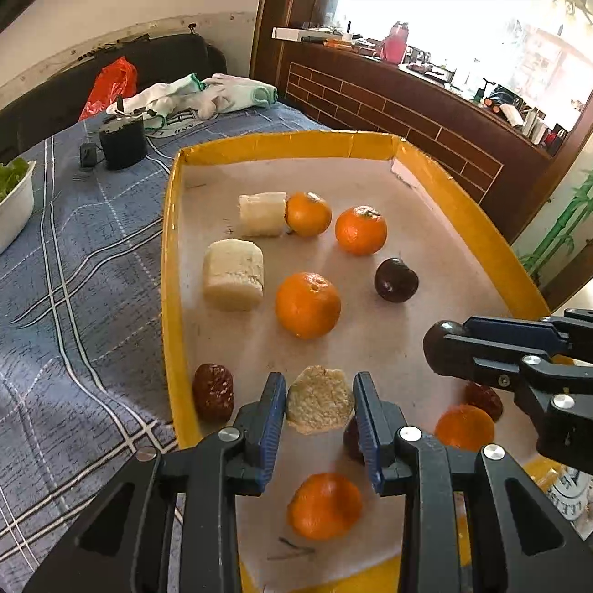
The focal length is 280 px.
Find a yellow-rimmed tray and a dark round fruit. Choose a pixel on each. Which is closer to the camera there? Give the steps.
Yellow-rimmed tray: pixel (469, 273), depth ≈ 21.2 cm
Dark round fruit: pixel (395, 283), depth ≈ 17.2 cm
Comparison: 17.2 < 21.2
Closer: dark round fruit
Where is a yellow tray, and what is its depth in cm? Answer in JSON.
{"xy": [421, 174], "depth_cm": 24.6}
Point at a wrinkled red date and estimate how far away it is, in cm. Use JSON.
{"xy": [213, 402], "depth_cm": 12.2}
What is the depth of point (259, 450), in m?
0.073
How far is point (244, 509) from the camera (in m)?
0.109
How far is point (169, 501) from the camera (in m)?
0.058
